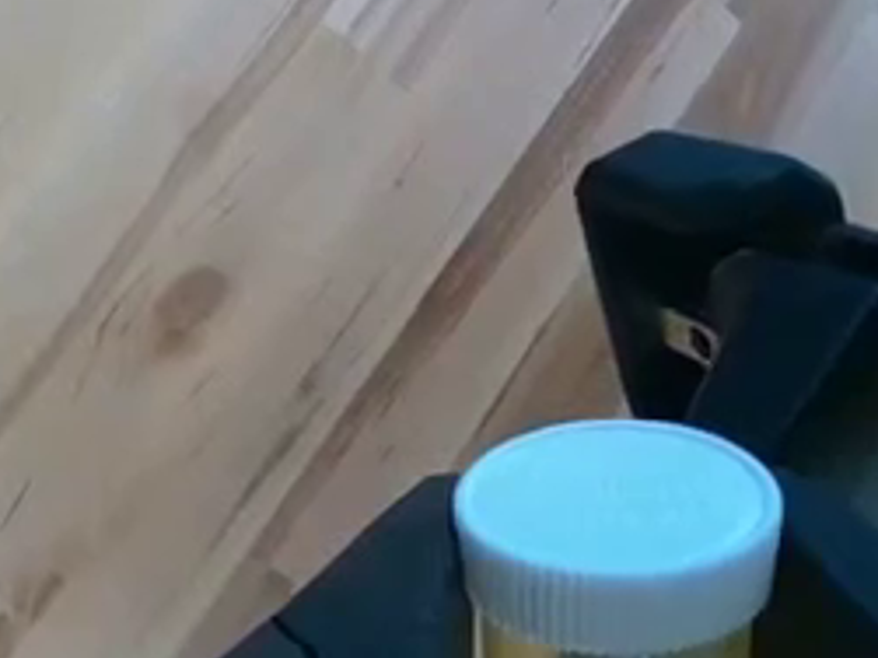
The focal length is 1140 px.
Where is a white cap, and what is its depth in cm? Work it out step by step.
Location: (613, 512)
Edge pixels: (459, 537), (778, 537)
Size in the image = 778 - 459 = 319 px
Real size ≈ 2.5 cm
Distance = focal length * real size / size in the image = 1140 * 2.5 / 319 = 8.9 cm
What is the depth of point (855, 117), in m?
0.48
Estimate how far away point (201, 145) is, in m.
0.39
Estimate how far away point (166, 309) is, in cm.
38.3
